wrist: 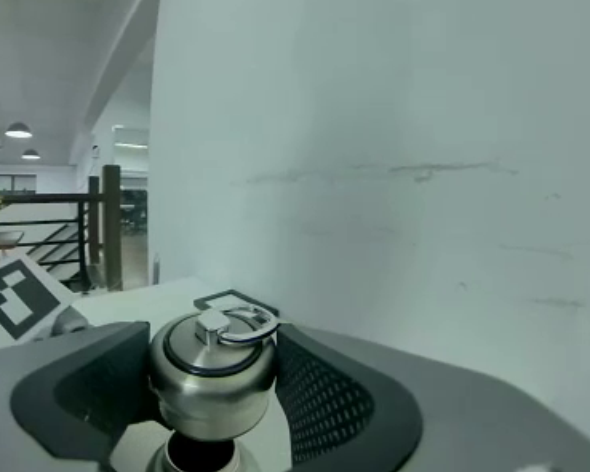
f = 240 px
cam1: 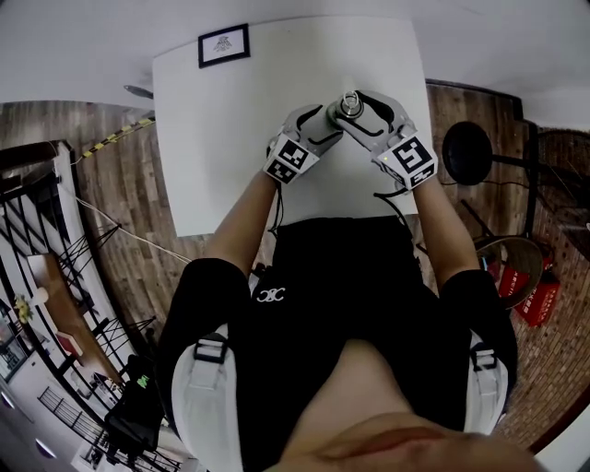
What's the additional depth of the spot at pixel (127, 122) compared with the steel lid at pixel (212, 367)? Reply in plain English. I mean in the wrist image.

Close to 3.010 meters.

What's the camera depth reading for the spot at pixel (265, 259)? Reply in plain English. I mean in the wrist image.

About 0.505 meters from the camera.

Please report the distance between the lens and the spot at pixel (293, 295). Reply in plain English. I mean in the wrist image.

Estimated at 0.470 meters.

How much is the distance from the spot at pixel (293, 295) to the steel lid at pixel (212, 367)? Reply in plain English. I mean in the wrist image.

It's about 0.397 meters.

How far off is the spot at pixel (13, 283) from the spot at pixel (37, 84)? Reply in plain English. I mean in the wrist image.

Estimated: 4.291 meters.

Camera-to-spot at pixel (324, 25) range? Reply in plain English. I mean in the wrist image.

It's about 0.354 meters away.

